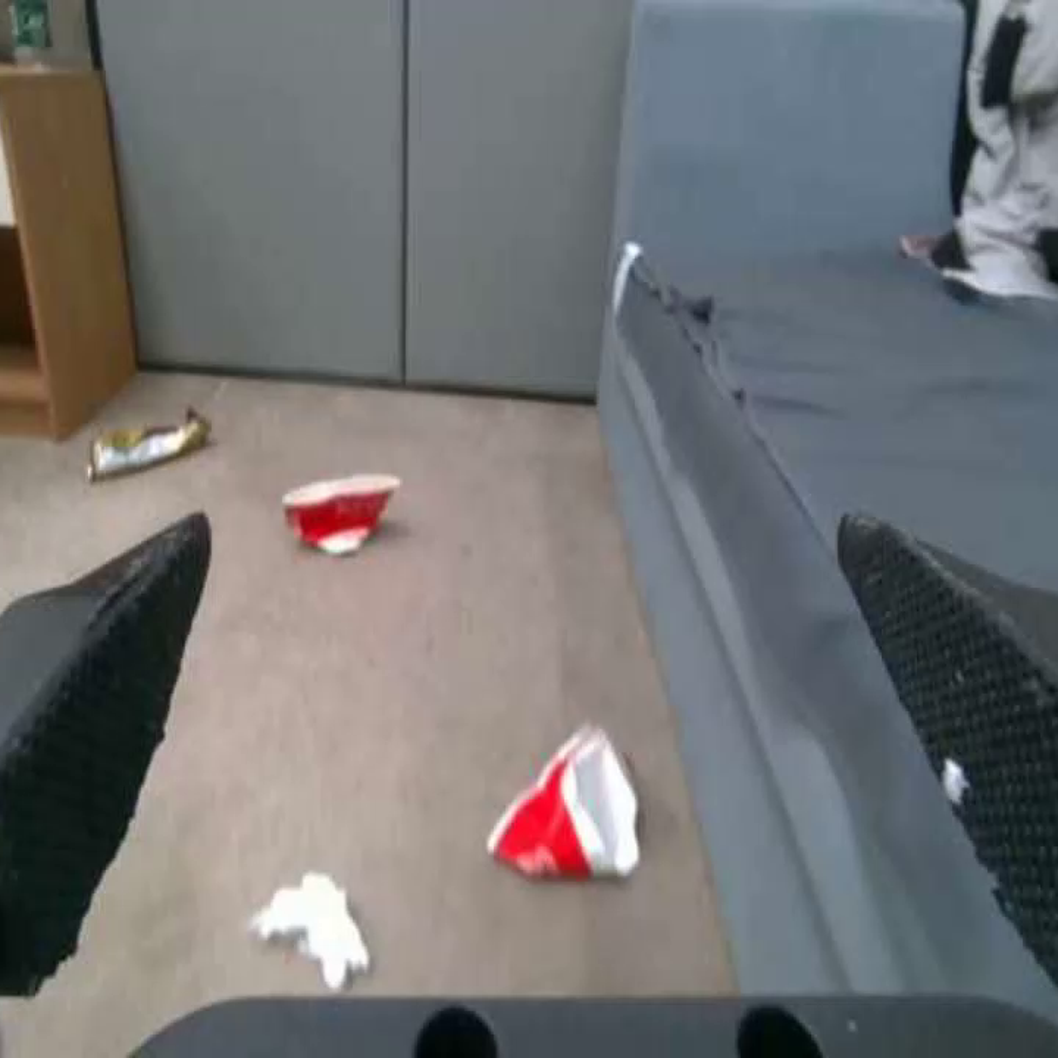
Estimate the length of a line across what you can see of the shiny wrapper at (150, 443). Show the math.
True size ≈ 19.5 cm
Opposite edges: (90, 460), (209, 428)
Size in the image = √((209 - 90)² + (460 - 428)²) = 123 px
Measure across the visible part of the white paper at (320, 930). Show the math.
True size ≈ 9.0 cm
Opposite edges: (276, 891), (365, 970)
Size in the image = √((365 - 276)² + (970 - 891)²) = 119 px
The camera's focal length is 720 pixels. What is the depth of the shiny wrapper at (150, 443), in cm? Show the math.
Distance from the camera = focal length × true size / size in the image = 720 × 19.5 / 123 = 114.1 cm
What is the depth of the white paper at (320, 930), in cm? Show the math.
Distance from the camera = focal length × true size / size in the image = 720 × 9.0 / 119 = 54.5 cm
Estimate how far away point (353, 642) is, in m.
0.850
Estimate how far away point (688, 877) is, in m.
0.621
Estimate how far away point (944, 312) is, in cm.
81.0
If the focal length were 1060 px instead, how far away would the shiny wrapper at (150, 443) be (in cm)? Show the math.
Distance from the camera = focal length × true size / size in the image = 1060 × 19.5 / 123 = 168.0 cm
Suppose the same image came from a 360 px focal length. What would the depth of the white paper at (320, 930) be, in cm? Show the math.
Distance from the camera = focal length × true size / size in the image = 360 × 9.0 / 119 = 27.2 cm
